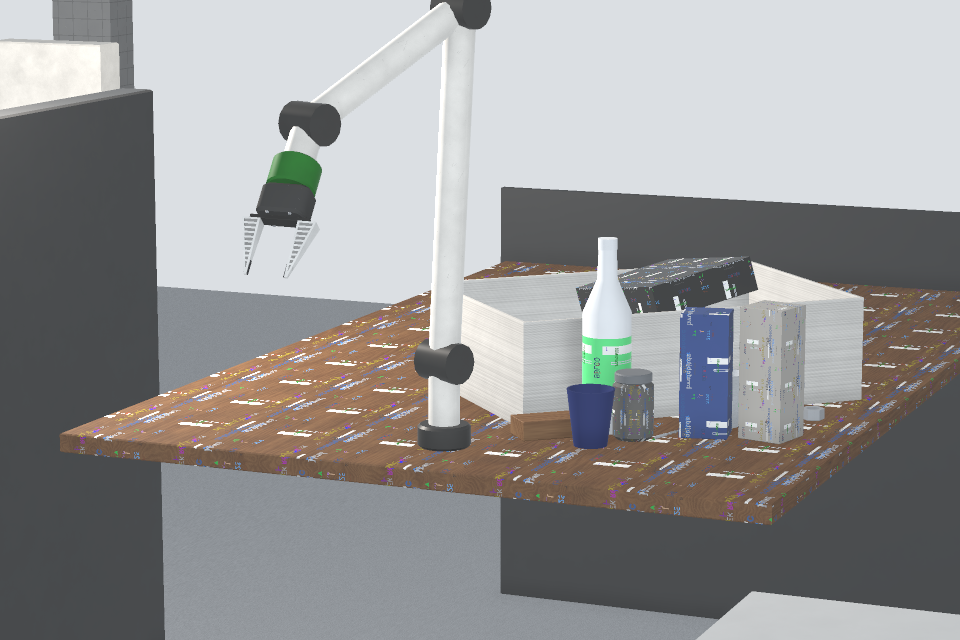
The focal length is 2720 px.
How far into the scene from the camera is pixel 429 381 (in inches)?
161.59

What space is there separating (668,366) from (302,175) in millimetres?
764

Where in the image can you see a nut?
(814, 413)

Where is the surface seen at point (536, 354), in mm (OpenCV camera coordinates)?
(88, 54, 4229)

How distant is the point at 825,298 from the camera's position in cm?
454.0

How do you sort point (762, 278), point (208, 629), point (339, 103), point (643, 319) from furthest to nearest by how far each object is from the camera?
point (208, 629), point (762, 278), point (643, 319), point (339, 103)

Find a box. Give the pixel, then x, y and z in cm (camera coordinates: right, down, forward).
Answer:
(682, 284), at (32.5, -5.7, 436.3)

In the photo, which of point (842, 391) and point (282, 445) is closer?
point (282, 445)

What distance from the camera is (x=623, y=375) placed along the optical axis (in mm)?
4142

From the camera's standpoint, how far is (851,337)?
4433mm

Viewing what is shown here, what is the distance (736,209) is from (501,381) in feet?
4.75

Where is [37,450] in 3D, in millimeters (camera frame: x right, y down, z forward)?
(-833, 246, 5120)

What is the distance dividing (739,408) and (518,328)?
36.4cm

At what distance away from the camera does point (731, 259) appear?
4.43m

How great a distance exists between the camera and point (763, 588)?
5.75m

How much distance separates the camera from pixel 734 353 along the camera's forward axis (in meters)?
4.36

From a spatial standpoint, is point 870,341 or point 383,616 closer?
point 870,341

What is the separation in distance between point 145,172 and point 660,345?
1503 millimetres

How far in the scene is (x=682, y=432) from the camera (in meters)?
4.18
